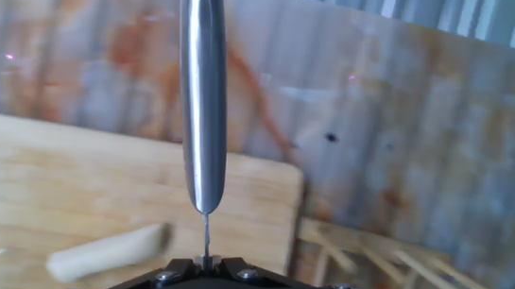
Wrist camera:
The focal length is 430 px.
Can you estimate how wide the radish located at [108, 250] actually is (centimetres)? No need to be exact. around 3 centimetres
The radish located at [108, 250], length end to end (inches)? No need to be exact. around 4 inches
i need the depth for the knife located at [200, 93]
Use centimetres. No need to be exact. around 15 centimetres
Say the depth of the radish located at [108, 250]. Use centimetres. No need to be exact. around 39 centimetres
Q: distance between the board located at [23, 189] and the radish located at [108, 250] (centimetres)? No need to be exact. around 10 centimetres
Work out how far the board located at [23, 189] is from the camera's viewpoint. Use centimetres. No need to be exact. around 39 centimetres
